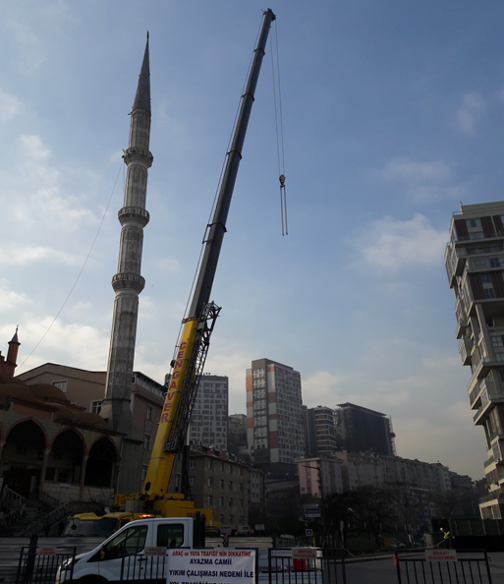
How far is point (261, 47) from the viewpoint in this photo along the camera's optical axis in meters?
28.2

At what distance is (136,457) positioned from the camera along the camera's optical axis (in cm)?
3643

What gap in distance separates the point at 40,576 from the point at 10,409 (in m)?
17.6

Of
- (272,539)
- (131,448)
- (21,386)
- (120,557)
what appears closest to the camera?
(120,557)

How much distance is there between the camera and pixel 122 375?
3657 cm

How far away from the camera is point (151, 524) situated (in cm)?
1080

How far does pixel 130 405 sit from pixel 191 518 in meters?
28.3

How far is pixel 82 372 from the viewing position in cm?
4093

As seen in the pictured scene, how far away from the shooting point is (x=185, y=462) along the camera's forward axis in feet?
61.8

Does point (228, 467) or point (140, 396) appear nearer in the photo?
point (140, 396)

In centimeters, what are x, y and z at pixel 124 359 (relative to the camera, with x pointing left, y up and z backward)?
(953, -502, -3696)

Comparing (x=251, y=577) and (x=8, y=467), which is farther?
(x=8, y=467)

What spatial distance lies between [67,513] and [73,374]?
1484 cm

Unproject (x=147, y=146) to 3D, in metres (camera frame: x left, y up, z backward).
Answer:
(8.90, 12.45, -42.52)

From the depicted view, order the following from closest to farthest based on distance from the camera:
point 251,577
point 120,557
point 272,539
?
point 251,577 < point 120,557 < point 272,539

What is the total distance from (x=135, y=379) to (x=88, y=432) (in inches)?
332

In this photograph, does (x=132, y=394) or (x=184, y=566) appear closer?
(x=184, y=566)

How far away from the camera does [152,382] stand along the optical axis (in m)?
44.5

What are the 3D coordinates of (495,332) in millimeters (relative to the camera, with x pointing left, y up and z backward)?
(-24103, -4041, -49231)

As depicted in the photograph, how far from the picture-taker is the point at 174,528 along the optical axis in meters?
11.0

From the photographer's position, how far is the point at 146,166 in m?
42.1

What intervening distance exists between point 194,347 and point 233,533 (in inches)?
552

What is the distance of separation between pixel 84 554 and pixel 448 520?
3429 cm
